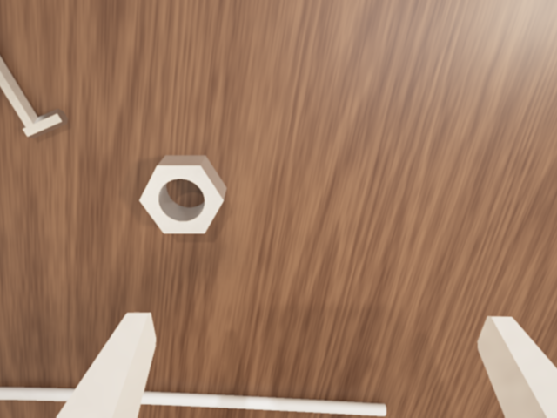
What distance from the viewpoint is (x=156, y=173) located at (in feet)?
0.524

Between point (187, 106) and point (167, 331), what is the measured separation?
9.8 centimetres

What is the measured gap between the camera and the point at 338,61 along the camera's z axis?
0.159 metres

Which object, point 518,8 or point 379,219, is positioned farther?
point 379,219

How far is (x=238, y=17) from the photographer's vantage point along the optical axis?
6.05 inches

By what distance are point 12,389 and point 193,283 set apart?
99 millimetres

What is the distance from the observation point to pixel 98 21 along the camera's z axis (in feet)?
0.504

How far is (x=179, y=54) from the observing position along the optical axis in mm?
158

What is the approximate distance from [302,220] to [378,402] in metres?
0.102

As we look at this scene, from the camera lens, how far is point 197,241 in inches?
7.28

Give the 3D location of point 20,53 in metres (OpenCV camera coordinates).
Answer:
(-0.088, -0.053, 0.157)

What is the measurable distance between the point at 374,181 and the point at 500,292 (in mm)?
77

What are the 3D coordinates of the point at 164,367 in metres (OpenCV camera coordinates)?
(-0.052, 0.072, 0.209)

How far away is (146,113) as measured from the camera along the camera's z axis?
0.542 ft

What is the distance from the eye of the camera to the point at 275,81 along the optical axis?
0.530 feet

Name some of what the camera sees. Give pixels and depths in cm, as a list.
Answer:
- hex key (16, 95): 15.8 cm
- nut (175, 212): 17.2 cm

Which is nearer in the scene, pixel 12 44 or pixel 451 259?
pixel 12 44
